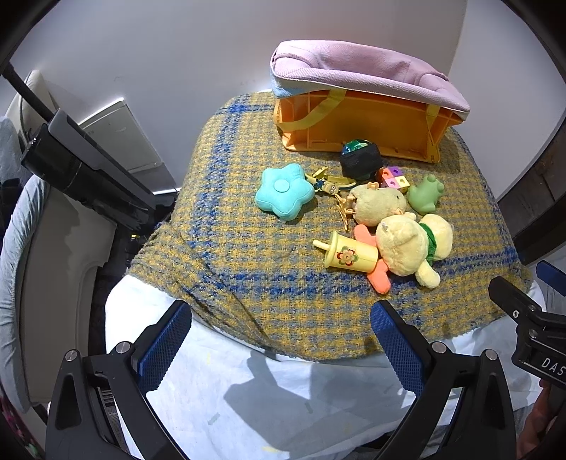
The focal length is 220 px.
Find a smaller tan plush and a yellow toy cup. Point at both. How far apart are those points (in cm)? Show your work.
Smaller tan plush: pixel (370, 203), depth ≈ 23.7 cm
Yellow toy cup: pixel (345, 253), depth ≈ 22.3 cm
Gap in the image plane ≈ 6.8 cm
Depth gap = 23.7 - 22.3 = 1.4 cm
Straight-line distance = sqrt(gap in the image plane^2 + depth gap^2) = sqrt(6.8^2 + 1.4^2) = 6.9 cm
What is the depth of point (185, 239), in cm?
28.1
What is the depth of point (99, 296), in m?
0.729
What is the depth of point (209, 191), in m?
0.311
